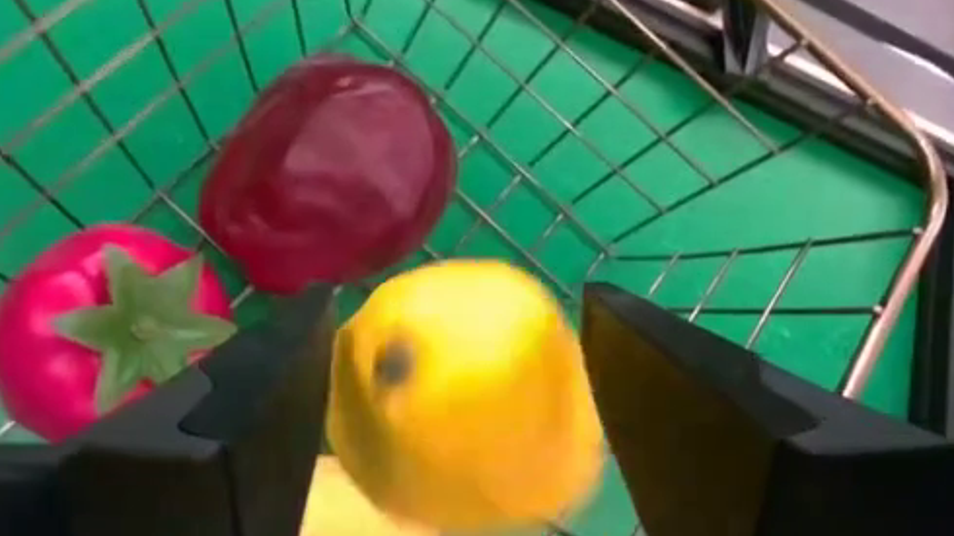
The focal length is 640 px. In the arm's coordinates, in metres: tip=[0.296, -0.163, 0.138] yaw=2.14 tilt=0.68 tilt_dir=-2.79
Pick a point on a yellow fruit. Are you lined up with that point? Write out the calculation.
Yellow fruit: at (456, 388)
Where the gripper would land if lowered straight down: (474, 319)
Error right in the picture ≈ -0.005 m
Error up in the picture ≈ -0.012 m
Picture right, in the arm's axes = (cos(yaw), sin(yaw)) = (cos(2.14), sin(2.14)) = (-0.539, 0.842)
Picture up, in the arm's axes = (-sin(yaw), cos(yaw)) = (-0.842, -0.539)
Move = error right * picture right + error up * picture up = -0.005 * (-0.539, 0.842) + (-0.012) * (-0.842, -0.539) = (0.013, 0.002) m
Goal = tip + move = (0.296, -0.163) + (0.013, 0.002) = (0.309, -0.161) m
Distance to move = sqrt(0.013^2 + 0.002^2) = 0.013 m
Lined up (within 0.02 m)? 0.013 < 0.02, so yes
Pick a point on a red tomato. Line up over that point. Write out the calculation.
Red tomato: at (106, 330)
Where the gripper would land if lowered straight down: (474, 319)
Error right in the picture ≈ -0.081 m
Error up in the picture ≈ 0.005 m
Picture right, in the arm's axes = (cos(yaw), sin(yaw)) = (cos(2.14), sin(2.14)) = (-0.539, 0.842)
Picture up, in the arm's axes = (-sin(yaw), cos(yaw)) = (-0.842, -0.539)
Move = error right * picture right + error up * picture up = -0.081 * (-0.539, 0.842) + 0.005 * (-0.842, -0.539) = (0.039, -0.071) m
Goal = tip + move = (0.296, -0.163) + (0.039, -0.071) = (0.335, -0.234) m
Distance to move = sqrt(0.039^2 + (-0.071)^2) = 0.081 m
Lined up before the move (within 0.02 m)? 0.081 >= 0.02, so no
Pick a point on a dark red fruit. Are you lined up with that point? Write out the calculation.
Dark red fruit: at (330, 172)
Where the gripper would land if lowered straight down: (474, 319)
Error right in the picture ≈ -0.023 m
Error up in the picture ≈ 0.054 m
Picture right, in the arm's axes = (cos(yaw), sin(yaw)) = (cos(2.14), sin(2.14)) = (-0.539, 0.842)
Picture up, in the arm's axes = (-sin(yaw), cos(yaw)) = (-0.842, -0.539)
Move = error right * picture right + error up * picture up = -0.023 * (-0.539, 0.842) + 0.054 * (-0.842, -0.539) = (-0.033, -0.048) m
Goal = tip + move = (0.296, -0.163) + (-0.033, -0.048) = (0.263, -0.211) m
Distance to move = sqrt((-0.033)^2 + (-0.048)^2) = 0.058 m
Lined up (within 0.02 m)? 0.058 >= 0.02, so no
